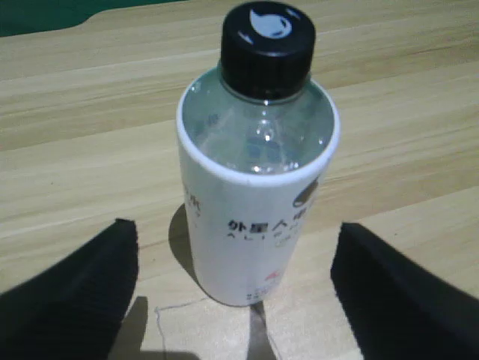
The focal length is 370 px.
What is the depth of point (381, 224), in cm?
29.1
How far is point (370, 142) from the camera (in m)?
0.341
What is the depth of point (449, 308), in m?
0.072
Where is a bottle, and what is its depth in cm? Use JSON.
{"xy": [258, 125], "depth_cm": 12.7}
